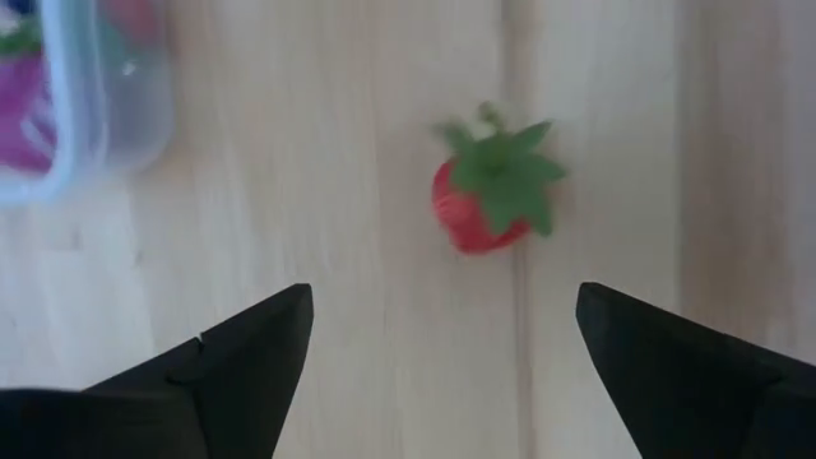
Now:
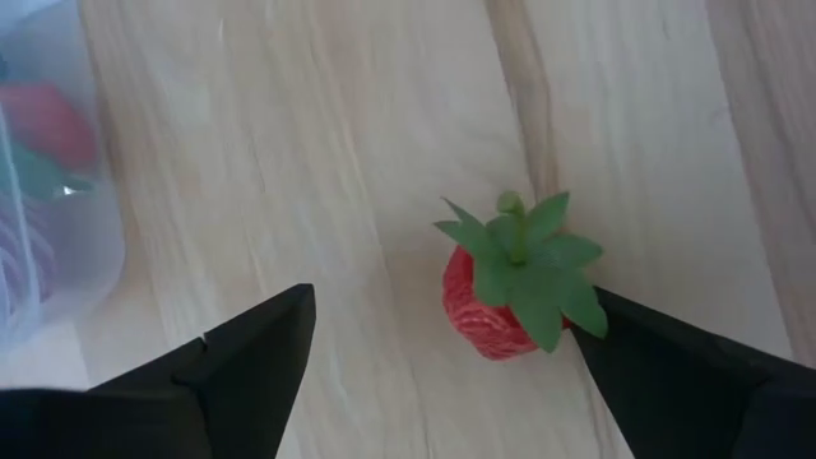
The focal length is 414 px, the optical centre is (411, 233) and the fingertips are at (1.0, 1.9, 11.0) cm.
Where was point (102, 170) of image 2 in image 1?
[161, 54]
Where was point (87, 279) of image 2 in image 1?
[140, 144]
